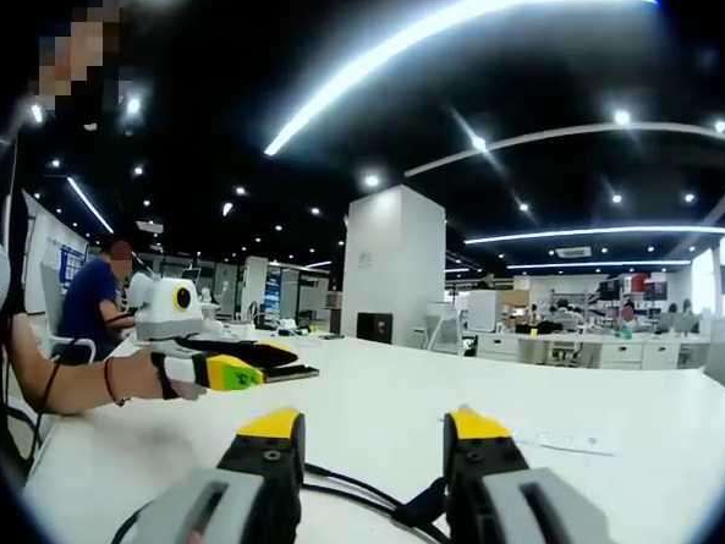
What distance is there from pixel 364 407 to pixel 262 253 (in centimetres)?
533.3

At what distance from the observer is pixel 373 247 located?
126.60 inches

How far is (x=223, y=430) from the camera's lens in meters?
0.253

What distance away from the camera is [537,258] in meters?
4.752

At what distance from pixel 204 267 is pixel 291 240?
2.225 metres

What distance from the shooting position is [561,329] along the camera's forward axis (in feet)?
6.618

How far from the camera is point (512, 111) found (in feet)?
5.772

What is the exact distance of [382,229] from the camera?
3.156 meters

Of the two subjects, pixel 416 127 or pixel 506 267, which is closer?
pixel 416 127

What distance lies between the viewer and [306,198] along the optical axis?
3.875 meters

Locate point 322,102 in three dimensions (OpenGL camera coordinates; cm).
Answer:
(-34.6, 143.0, -179.8)

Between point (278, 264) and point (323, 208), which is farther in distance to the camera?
point (278, 264)

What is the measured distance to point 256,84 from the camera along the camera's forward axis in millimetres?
1732

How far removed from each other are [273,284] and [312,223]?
4.943 feet

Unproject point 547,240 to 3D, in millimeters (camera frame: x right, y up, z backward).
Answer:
(3690, 710, -4190)

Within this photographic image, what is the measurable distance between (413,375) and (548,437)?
16.67 inches

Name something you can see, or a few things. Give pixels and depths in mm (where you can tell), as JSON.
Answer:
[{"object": "seated person", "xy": [93, 302]}, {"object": "small white paper slip", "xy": [564, 440], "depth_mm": 210}, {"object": "cable", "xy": [412, 506]}]

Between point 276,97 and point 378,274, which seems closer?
point 276,97
